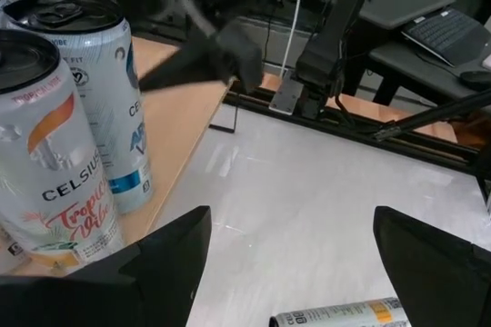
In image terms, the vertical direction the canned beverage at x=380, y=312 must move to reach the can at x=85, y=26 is up.
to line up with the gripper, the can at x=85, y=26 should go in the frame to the right.
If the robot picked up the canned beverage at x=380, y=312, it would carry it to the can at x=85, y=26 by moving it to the left in the frame.
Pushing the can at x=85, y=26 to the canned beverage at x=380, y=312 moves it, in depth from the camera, farther
